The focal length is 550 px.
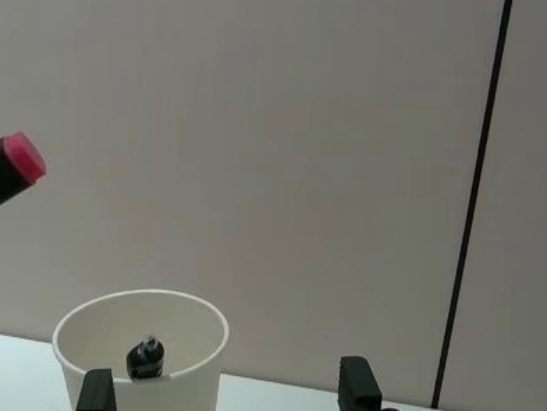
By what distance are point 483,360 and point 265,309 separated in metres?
0.159

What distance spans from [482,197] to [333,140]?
0.101 metres

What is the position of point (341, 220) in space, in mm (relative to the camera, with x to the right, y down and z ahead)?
(46, 11, 385)

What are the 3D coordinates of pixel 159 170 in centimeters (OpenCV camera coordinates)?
(-8.3, -2.5, 39.2)

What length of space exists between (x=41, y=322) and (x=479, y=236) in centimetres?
35.6

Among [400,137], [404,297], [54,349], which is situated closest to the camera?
[54,349]

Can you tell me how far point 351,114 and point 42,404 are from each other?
306 mm

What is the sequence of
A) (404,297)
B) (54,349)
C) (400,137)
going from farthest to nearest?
(404,297)
(400,137)
(54,349)

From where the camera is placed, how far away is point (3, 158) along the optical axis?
0.135 metres

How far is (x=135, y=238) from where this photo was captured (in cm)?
41.4

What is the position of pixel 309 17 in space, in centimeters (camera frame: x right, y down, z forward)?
(2.1, -11.5, 34.3)

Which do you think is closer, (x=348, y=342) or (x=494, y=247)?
(x=494, y=247)

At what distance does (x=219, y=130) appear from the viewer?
375 millimetres

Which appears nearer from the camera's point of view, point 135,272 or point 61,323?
point 61,323

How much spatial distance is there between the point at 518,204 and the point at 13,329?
41.4 centimetres

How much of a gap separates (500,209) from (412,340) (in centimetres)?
11.3

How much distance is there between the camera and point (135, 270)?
42.4cm

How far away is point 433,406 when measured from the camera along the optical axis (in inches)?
16.67

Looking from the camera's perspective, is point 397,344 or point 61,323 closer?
point 61,323

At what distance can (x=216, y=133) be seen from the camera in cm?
37.6

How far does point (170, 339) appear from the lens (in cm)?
31.6

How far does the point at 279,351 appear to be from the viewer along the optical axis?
0.429 meters

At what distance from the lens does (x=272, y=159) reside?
0.377 m
